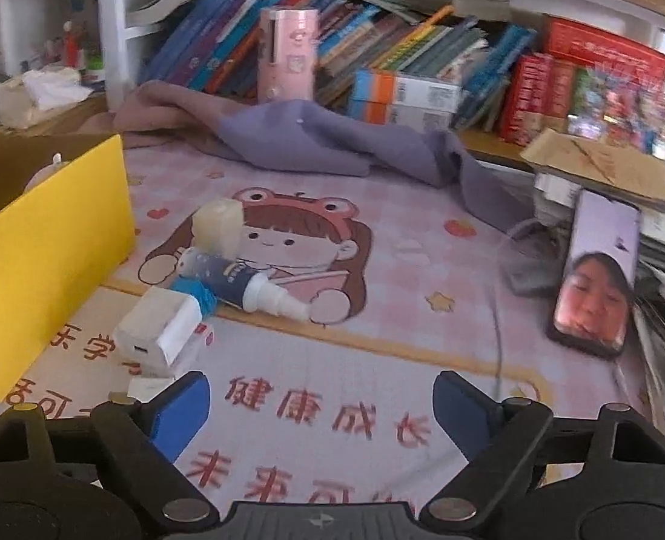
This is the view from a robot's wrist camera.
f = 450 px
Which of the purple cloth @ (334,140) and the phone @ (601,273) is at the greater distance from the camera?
the purple cloth
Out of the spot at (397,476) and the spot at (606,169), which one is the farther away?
the spot at (606,169)
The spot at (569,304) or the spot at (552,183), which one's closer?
the spot at (569,304)
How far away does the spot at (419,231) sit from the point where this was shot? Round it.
19 inches
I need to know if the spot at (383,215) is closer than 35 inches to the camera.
yes
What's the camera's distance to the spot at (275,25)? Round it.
21 inches
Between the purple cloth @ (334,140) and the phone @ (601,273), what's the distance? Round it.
14 inches
